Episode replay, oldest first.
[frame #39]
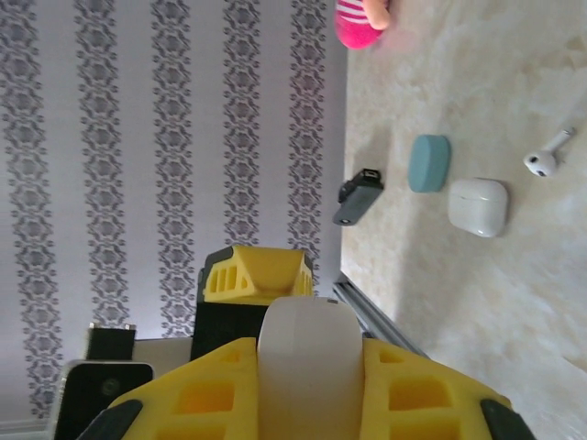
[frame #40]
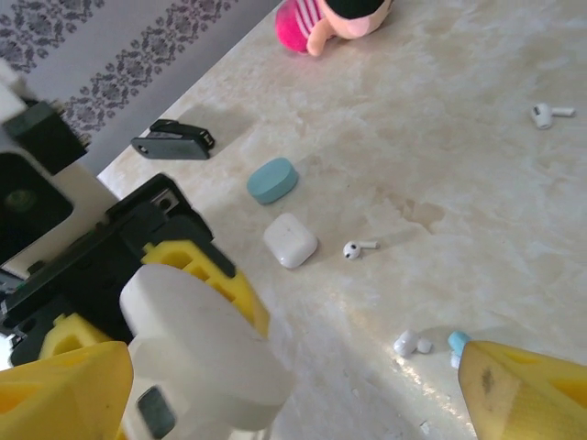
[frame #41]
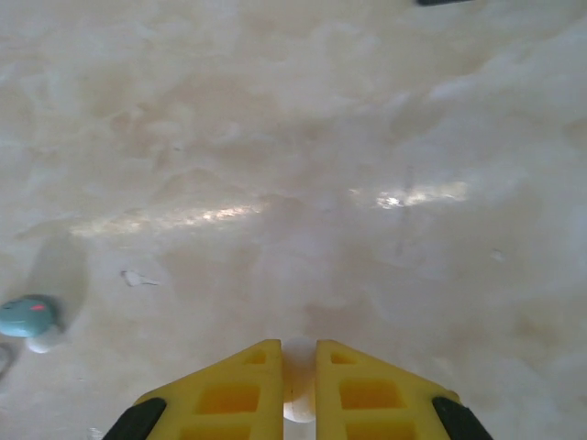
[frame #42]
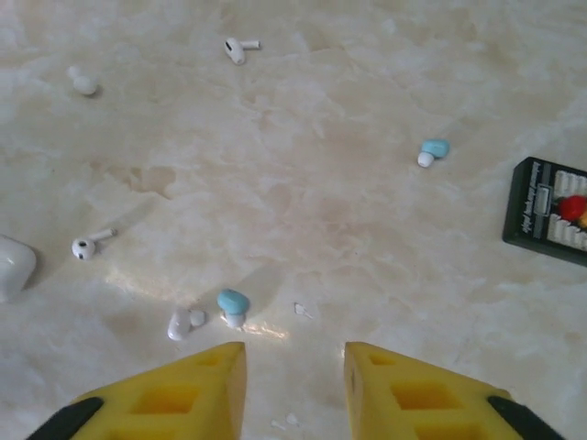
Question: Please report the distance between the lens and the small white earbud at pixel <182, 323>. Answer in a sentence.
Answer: The small white earbud at pixel <182, 323> has a depth from the camera of 250 mm.

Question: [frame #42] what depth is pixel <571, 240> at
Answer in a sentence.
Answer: As far as I can tell, pixel <571, 240> is 252 mm from the camera.

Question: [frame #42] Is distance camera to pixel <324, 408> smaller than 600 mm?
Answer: yes

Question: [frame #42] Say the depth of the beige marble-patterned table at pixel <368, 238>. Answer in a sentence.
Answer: In camera coordinates, the beige marble-patterned table at pixel <368, 238> has a depth of 277 mm.

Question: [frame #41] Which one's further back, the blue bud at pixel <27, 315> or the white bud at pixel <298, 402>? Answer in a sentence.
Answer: Given the blue bud at pixel <27, 315> and the white bud at pixel <298, 402>, the farther one from the lens is the blue bud.

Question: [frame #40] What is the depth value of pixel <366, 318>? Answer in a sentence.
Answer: Measured from the camera, pixel <366, 318> is 311 mm away.

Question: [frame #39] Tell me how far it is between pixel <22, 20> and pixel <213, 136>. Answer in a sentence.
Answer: The direct distance between pixel <22, 20> and pixel <213, 136> works out to 388 mm.

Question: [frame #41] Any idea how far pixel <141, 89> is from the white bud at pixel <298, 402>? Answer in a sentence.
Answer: Pixel <141, 89> and the white bud at pixel <298, 402> sit about 134 mm from each other.

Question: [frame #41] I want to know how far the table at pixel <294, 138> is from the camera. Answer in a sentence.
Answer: The camera sees the table at pixel <294, 138> at a depth of 148 mm.

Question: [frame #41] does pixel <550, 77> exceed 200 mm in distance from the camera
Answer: no

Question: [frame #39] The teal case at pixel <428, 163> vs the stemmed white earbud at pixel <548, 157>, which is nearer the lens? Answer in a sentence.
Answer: Between the stemmed white earbud at pixel <548, 157> and the teal case at pixel <428, 163>, the nearer to the camera turns out to be the stemmed white earbud.

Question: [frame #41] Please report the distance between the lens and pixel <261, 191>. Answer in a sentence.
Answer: Pixel <261, 191> lies at roughly 151 mm from the camera.

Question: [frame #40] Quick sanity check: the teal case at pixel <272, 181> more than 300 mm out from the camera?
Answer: yes

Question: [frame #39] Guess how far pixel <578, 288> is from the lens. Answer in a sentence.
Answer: Measured from the camera, pixel <578, 288> is 217 mm away.

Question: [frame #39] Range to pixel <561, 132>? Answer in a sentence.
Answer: The range from the camera to pixel <561, 132> is 224 mm.

